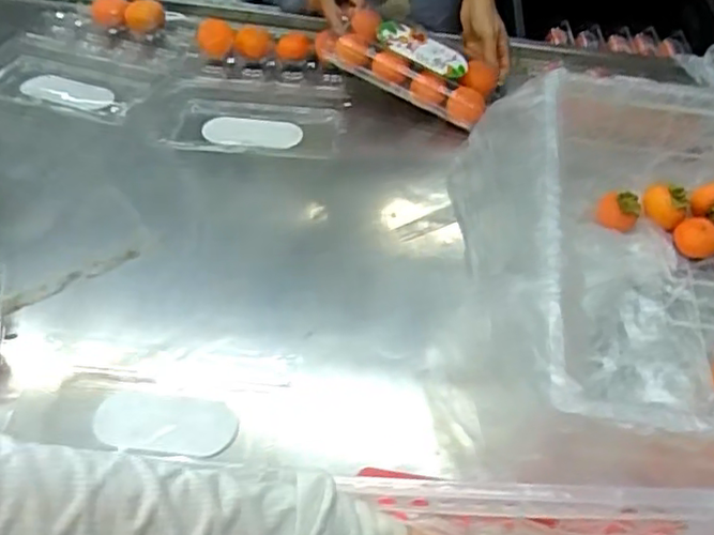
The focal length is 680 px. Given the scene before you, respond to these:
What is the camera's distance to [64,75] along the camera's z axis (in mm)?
1003

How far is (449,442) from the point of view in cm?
66.7

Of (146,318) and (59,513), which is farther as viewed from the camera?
(146,318)

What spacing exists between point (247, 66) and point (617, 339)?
658 mm

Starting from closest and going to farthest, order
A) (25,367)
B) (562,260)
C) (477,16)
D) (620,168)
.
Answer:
1. (562,260)
2. (25,367)
3. (620,168)
4. (477,16)

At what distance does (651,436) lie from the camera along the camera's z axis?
1.657 ft

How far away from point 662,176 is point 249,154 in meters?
0.541

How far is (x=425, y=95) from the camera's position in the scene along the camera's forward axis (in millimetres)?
968

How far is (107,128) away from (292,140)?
24.8cm

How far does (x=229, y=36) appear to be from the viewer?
1.040m

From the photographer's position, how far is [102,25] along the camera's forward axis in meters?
1.080

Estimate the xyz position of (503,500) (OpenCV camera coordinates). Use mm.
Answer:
(100, 159, 456)

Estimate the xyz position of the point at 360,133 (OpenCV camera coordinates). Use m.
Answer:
(0.006, -0.202, 1.021)

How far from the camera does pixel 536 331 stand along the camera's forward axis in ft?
1.775

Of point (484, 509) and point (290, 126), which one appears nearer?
point (484, 509)

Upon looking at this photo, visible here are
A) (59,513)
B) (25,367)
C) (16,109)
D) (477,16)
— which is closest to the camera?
(59,513)

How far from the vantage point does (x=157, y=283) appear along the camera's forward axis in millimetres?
796

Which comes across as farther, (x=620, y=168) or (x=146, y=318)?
(x=620, y=168)

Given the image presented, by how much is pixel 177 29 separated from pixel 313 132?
0.305 m

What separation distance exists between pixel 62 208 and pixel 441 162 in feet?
1.643

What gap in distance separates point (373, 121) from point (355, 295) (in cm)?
32.9

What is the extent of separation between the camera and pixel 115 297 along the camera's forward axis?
777 millimetres

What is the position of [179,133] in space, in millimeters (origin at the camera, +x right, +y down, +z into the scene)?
(-243, -185, 942)
